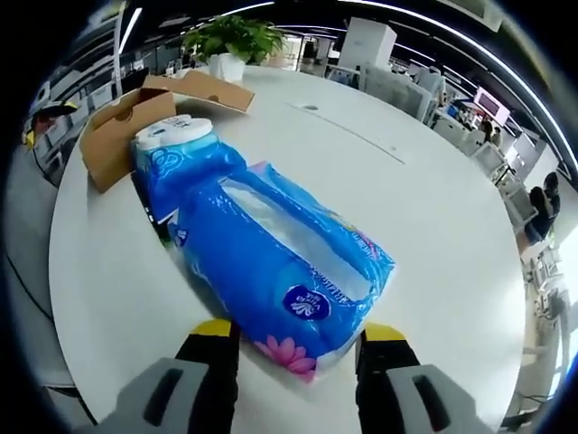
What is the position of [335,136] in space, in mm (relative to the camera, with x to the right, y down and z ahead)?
(67, -172, 303)

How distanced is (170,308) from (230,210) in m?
0.09

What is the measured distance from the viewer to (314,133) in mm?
295

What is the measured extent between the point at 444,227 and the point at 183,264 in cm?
31.6

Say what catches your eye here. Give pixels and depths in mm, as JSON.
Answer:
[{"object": "white counter", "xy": [434, 189], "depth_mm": 270}]

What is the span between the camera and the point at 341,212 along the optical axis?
0.633 feet

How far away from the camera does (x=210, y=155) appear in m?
0.14

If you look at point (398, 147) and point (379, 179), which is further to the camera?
point (398, 147)

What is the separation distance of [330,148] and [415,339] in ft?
0.89

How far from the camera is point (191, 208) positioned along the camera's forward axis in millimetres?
104

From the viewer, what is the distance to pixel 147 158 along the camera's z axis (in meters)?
0.12

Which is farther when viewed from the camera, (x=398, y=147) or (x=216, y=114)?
(x=398, y=147)

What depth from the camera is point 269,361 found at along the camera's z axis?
107mm

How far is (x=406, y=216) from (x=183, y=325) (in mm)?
256

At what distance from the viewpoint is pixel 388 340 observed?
0.253 ft

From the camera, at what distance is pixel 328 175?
0.23 metres

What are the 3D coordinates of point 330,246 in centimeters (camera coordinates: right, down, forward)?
(1.7, 0.7, 9.5)

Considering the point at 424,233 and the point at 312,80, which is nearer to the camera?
the point at 424,233
